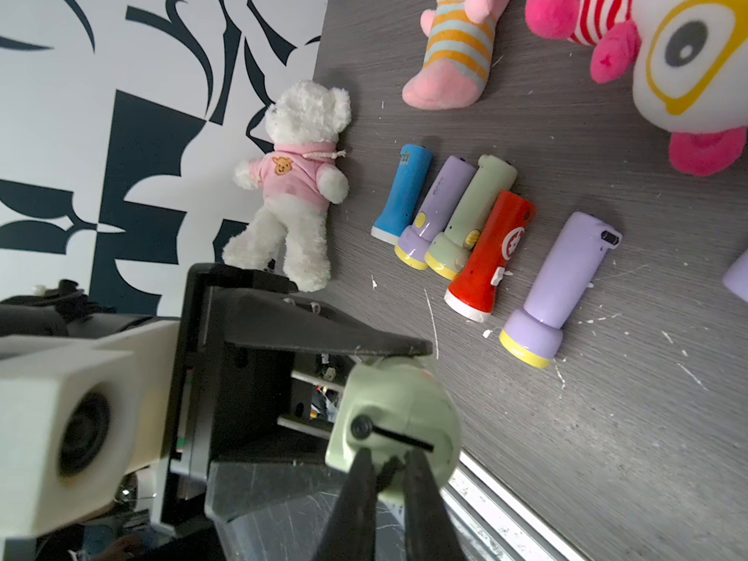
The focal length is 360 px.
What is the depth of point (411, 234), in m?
0.401
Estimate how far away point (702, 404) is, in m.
0.242
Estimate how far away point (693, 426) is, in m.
0.245
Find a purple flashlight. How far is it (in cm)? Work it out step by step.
Location: (532, 332)
Endpoints: (519, 358), (598, 220)
Size in pixels = √((598 − 519)² + (358 − 220)²) = 159 px
Physical size ≈ 12.0 cm
Distance = focal length × physical size / size in pixels = 360 × 12.0 / 159 = 27.2 cm
